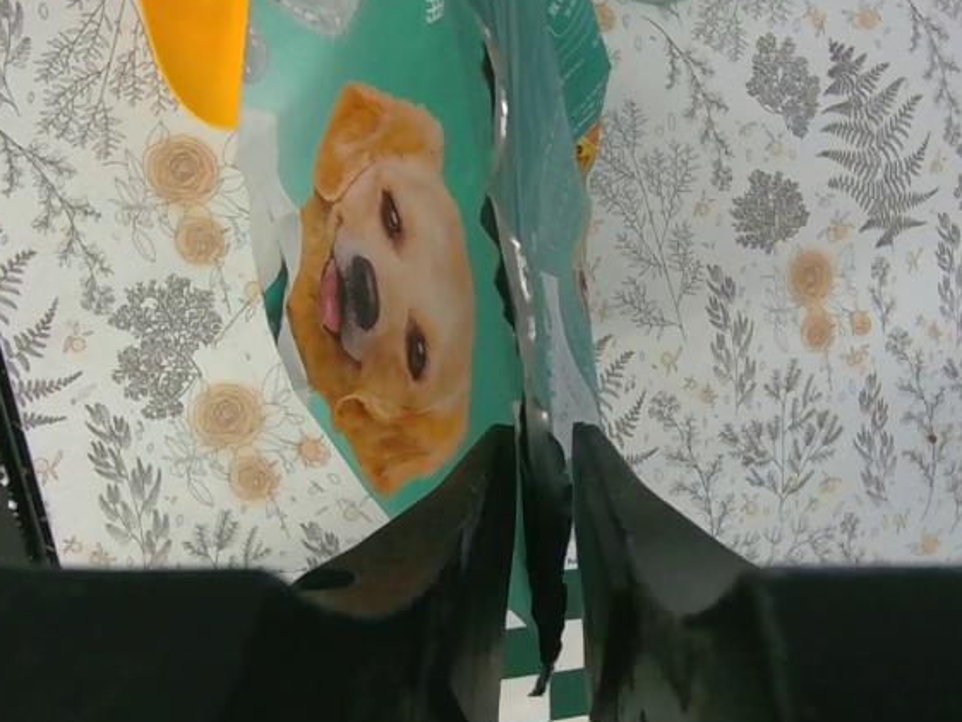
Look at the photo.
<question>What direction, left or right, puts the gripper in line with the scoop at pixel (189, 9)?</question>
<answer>Left.</answer>
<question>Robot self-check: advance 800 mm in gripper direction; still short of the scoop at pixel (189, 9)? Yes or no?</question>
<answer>no</answer>
